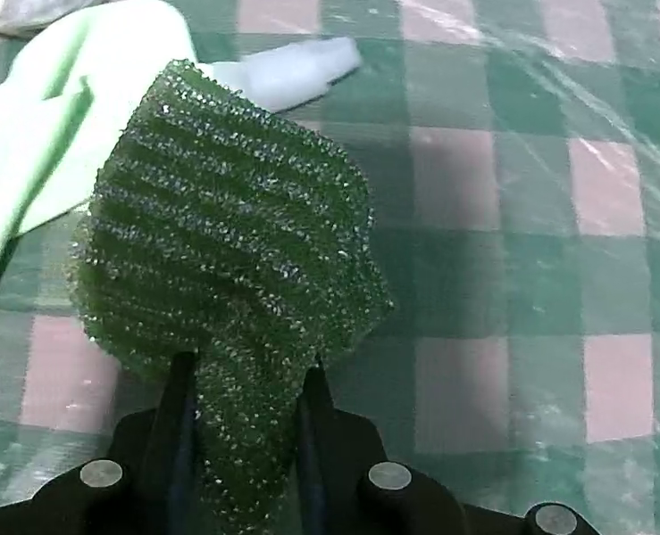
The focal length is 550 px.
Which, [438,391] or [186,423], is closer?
[186,423]

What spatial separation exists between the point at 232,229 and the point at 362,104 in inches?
3.26

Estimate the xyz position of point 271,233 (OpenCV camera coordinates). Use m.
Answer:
(-0.013, -0.007, 0.117)

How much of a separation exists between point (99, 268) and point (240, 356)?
0.136 feet

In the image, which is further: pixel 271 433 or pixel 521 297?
pixel 521 297

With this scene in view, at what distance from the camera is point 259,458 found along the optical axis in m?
0.106

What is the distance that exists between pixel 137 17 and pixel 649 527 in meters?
0.260

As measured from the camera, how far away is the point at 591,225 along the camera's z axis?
176 mm

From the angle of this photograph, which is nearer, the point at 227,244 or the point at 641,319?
the point at 227,244

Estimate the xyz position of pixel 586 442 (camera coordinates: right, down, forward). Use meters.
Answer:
(0.085, 0.057, 0.160)

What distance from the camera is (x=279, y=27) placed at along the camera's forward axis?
18.1 centimetres

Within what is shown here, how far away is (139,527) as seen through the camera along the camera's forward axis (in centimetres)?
6.9

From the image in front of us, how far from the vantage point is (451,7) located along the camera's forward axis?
187mm

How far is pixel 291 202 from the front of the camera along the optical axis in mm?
119

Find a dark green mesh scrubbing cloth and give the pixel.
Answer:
(233,228)

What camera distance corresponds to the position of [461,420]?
0.159 meters

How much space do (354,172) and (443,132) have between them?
70 mm

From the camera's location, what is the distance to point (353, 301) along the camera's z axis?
12.3 cm
